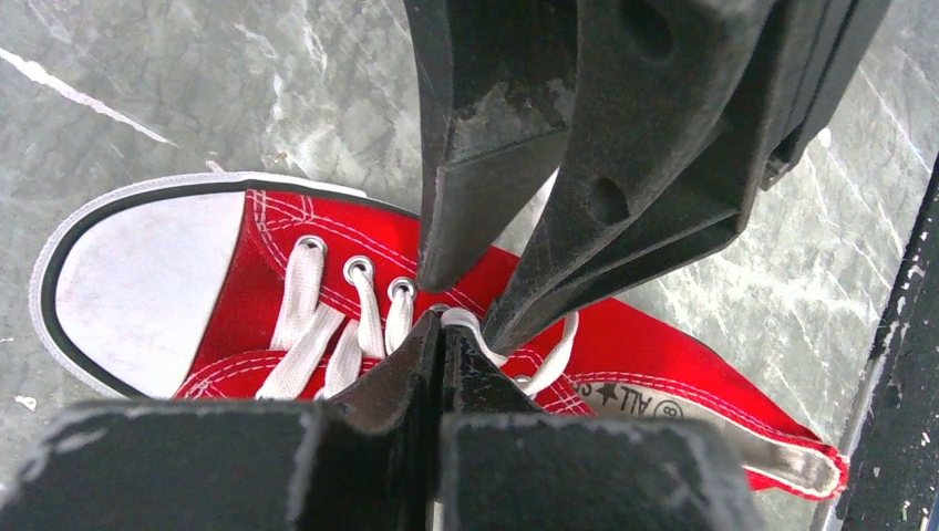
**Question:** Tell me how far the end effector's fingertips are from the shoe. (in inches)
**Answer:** Approximately 2.6 inches.

